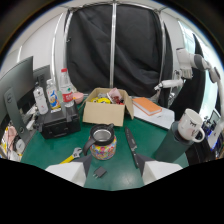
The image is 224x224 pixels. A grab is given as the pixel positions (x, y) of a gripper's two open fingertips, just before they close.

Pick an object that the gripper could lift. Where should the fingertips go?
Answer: [[95, 168], [105, 177]]

